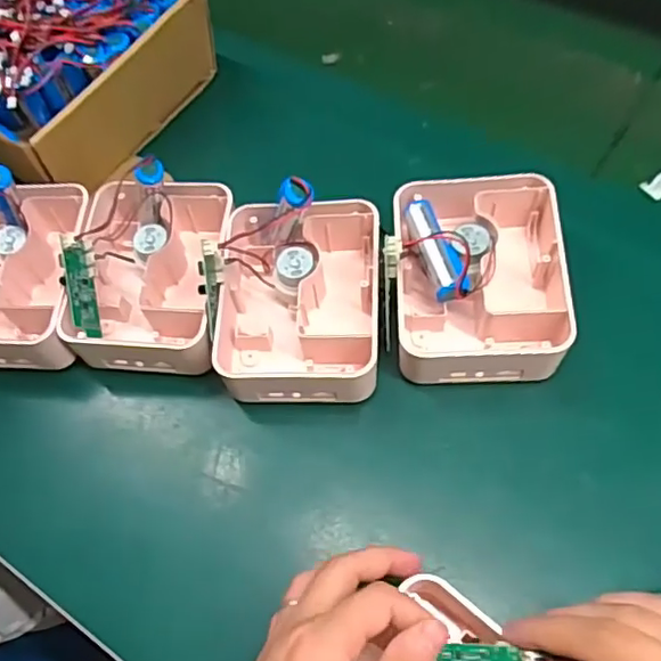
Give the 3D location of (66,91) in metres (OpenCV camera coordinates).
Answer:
(-0.194, -0.170, 0.486)

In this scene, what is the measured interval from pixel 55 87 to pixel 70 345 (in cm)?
19.8

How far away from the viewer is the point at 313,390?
0.400m

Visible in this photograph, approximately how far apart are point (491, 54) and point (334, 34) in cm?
13.5

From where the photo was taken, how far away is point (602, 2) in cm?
61.0

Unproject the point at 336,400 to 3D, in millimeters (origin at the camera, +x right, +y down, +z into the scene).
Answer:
(2, 46, 401)

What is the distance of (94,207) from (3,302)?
0.293 ft

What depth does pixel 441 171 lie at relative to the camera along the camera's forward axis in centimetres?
50.7

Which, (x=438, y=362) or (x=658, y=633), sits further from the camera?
(x=438, y=362)

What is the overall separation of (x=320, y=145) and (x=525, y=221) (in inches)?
6.77

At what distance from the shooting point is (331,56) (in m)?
0.588

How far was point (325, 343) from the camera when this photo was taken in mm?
415

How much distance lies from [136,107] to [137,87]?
15 millimetres

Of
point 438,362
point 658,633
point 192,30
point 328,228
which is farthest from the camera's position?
point 192,30

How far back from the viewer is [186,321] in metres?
0.440

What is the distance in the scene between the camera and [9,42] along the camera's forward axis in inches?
18.71

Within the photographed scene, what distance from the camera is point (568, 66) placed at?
0.578 m

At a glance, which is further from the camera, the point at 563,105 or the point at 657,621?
the point at 563,105

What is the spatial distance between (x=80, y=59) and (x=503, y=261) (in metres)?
0.331

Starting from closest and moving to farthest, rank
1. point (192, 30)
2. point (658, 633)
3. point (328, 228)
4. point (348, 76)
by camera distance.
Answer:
1. point (658, 633)
2. point (328, 228)
3. point (192, 30)
4. point (348, 76)

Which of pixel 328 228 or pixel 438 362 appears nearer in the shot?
pixel 438 362

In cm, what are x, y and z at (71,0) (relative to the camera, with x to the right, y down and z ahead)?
(-19.3, -23.8, 50.0)

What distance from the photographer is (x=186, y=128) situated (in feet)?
1.761
